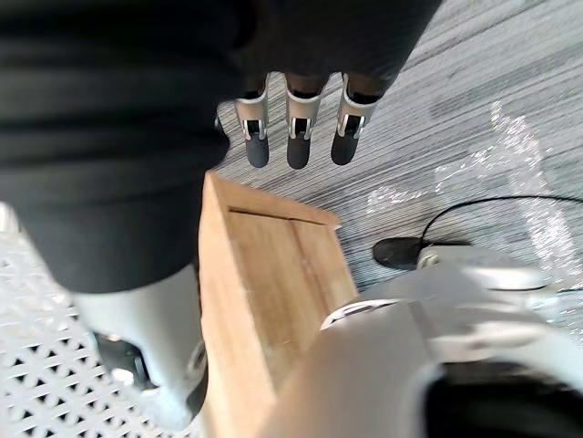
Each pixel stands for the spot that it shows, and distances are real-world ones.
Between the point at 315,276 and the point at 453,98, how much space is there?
1.619 feet

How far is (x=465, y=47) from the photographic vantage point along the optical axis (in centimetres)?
57.3

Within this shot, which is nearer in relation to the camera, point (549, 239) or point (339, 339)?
point (339, 339)

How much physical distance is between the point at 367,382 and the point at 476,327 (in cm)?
6.1

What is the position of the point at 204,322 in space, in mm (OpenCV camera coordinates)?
(-83, 96, 285)

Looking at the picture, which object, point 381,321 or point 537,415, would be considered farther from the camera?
point 381,321

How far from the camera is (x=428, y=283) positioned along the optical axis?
0.776 feet

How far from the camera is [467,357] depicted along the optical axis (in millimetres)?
121

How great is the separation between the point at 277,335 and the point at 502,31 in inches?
28.61

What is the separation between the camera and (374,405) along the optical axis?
0.11 meters

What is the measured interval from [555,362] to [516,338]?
15 millimetres

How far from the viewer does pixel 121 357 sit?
65 mm

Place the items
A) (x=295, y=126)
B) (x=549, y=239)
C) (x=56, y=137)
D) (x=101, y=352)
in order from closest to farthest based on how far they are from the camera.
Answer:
1. (x=56, y=137)
2. (x=101, y=352)
3. (x=295, y=126)
4. (x=549, y=239)

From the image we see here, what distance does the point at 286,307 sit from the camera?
32.5 centimetres

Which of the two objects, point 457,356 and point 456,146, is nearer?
point 457,356

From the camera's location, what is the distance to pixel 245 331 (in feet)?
0.86

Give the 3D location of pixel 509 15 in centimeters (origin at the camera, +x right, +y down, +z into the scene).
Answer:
(45.4, -43.0, 53.9)

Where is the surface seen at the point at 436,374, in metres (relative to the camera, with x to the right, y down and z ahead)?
(0.066, 0.063, 0.120)

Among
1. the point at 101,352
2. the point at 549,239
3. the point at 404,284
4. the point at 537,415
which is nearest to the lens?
the point at 101,352

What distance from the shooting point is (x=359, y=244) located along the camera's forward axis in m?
0.68

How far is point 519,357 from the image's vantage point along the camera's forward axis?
116mm

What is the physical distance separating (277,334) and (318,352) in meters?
0.13
